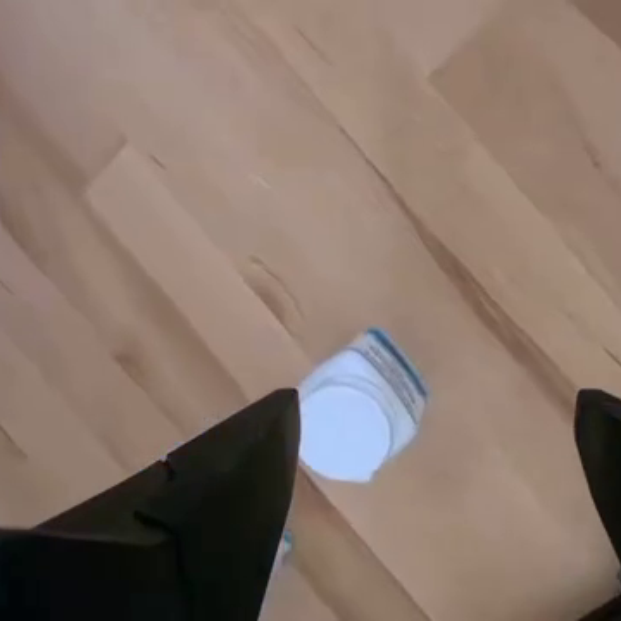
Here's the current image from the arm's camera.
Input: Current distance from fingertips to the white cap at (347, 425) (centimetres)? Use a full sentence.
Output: Measured at the fingertips, my distance to the white cap at (347, 425) is 11.1 centimetres.
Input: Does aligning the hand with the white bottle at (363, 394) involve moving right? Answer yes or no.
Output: no
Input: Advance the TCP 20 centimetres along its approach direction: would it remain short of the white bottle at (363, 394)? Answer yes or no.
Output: no
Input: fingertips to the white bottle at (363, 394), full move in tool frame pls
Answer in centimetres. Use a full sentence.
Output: Go 2.1 centimetres to the left, 4.8 centimetres down and 9.3 centimetres forward.
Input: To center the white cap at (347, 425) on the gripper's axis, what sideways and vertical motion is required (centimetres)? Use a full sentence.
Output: It's 2.7 centimetres to the left and 6.0 centimetres down in the gripper's frame.
